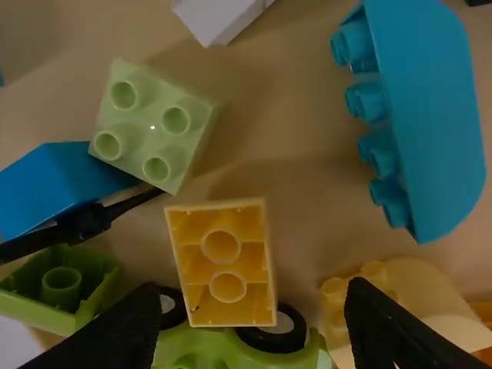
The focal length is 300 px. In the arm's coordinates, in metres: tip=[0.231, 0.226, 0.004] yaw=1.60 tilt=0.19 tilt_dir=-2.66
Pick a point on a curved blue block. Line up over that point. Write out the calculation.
Curved blue block: pixel (434, 115)
Going straight down, the gripper lands at: (256, 279)
Error right in the image ≈ 0.045 m
Error up in the image ≈ 0.056 m
Image right, in the arm's axes = (cos(yaw), sin(yaw)) = (cos(1.60), sin(1.60)) = (-0.029, 1.000)
Image up, in the arm's axes = (-sin(yaw), cos(yaw)) = (-1.000, -0.029)
Move = error right · image right + error up · image up = 0.045 · (-0.029, 1.000) + 0.056 · (-1.000, -0.029) = (-0.057, 0.043) m
Goal = tip + move = (0.231, 0.226) + (-0.057, 0.043) = (0.174, 0.269) m
Distance to move = √((-0.057)² + 0.043²) = 0.071 m
Lined up to begin with (within 0.02 m)? 0.071 ≥ 0.02, so no
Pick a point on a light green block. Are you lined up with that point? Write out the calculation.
Light green block: pixel (154, 127)
Going straight down, the gripper lands at: (256, 279)
Error right in the image ≈ -0.029 m
Error up in the image ≈ 0.052 m
Image right, in the arm's axes = (cos(yaw), sin(yaw)) = (cos(1.60), sin(1.60)) = (-0.029, 1.000)
Image up, in the arm's axes = (-sin(yaw), cos(yaw)) = (-1.000, -0.029)
Move = error right · image right + error up · image up = -0.029 · (-0.029, 1.000) + 0.052 · (-1.000, -0.029) = (-0.051, -0.031) m
Goal = tip + move = (0.231, 0.226) + (-0.051, -0.031) = (0.180, 0.195) m
Distance to move = √((-0.051)² + (-0.031)²) = 0.060 m
Lined up (within 0.02 m)? 0.060 ≥ 0.02, so no
